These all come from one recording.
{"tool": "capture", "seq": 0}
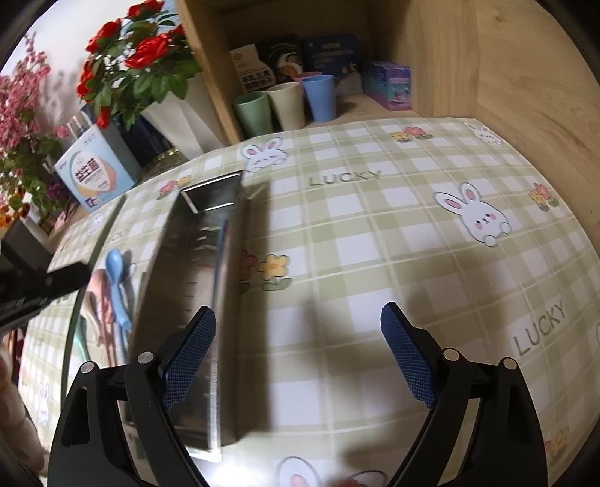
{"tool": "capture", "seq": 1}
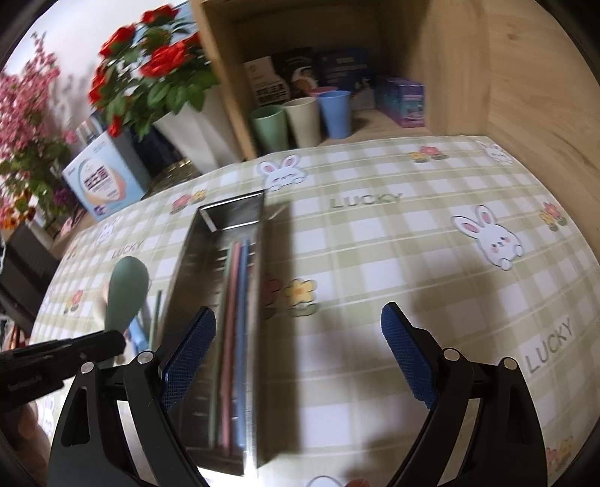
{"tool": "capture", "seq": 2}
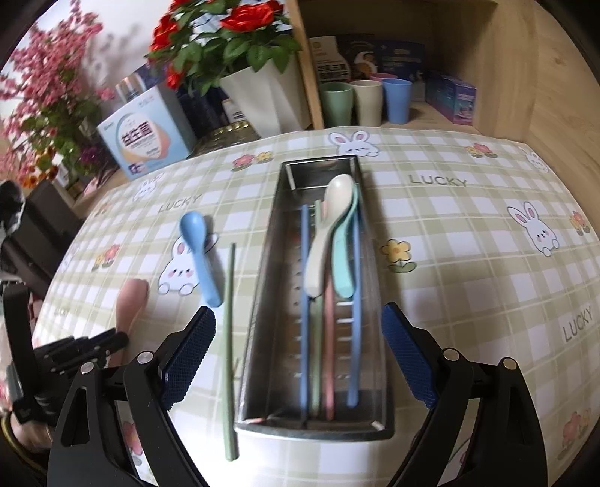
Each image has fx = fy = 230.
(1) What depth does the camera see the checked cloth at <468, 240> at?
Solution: 20.1 centimeters.
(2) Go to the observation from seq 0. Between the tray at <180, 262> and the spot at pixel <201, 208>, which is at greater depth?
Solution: The spot at pixel <201, 208>.
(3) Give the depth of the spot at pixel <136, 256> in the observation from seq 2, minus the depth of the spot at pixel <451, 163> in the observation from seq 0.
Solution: 3.9 centimeters.
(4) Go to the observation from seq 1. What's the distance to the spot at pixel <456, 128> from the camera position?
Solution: 35.6 centimeters.
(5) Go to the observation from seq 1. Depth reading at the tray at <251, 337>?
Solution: 15.3 centimeters.
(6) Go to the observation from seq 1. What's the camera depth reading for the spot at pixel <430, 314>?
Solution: 16.6 centimeters.
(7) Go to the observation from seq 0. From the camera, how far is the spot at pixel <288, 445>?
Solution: 11.6 centimeters.
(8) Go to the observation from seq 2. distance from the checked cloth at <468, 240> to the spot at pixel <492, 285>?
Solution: 5.9 centimeters.
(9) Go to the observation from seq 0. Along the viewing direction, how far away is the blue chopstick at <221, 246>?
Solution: 18.9 centimeters.
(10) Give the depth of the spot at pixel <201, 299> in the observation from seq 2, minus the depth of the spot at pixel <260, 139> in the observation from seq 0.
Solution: -16.6 centimeters.
